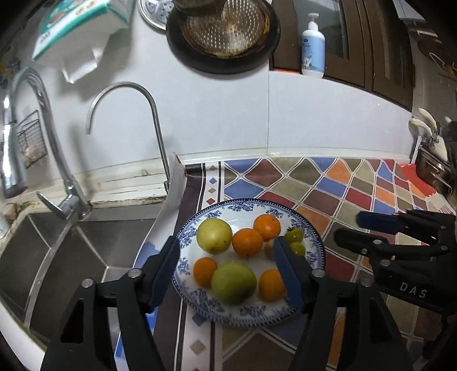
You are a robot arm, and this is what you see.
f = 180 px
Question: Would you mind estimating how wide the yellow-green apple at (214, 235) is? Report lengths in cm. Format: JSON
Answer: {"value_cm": 4.7}

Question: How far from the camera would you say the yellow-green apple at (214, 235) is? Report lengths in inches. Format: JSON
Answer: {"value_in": 8.5}

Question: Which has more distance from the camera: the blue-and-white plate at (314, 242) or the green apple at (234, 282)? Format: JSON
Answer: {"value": "blue-and-white plate"}

